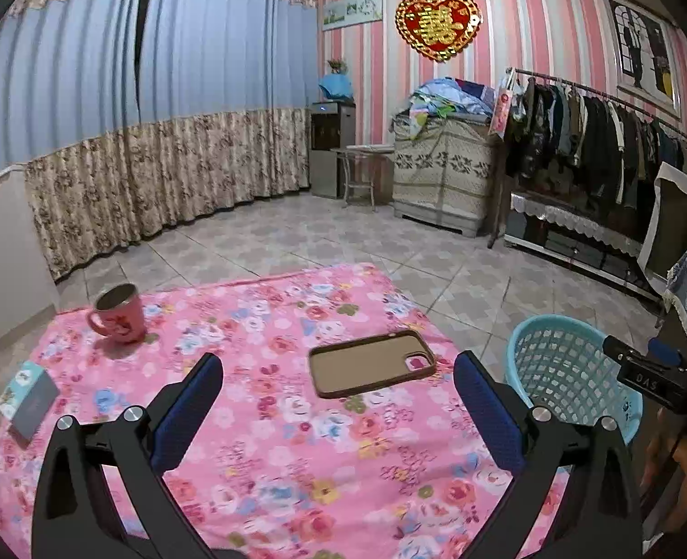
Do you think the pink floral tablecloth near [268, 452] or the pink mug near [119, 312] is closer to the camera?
the pink floral tablecloth
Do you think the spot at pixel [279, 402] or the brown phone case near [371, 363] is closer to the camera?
the spot at pixel [279, 402]
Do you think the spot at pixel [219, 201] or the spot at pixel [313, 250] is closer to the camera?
the spot at pixel [313, 250]
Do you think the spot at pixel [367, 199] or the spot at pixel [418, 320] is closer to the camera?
the spot at pixel [418, 320]
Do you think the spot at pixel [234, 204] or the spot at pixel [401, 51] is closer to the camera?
the spot at pixel [401, 51]
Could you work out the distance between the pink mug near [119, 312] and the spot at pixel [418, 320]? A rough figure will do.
43 cm
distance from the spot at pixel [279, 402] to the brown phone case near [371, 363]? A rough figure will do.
12 cm
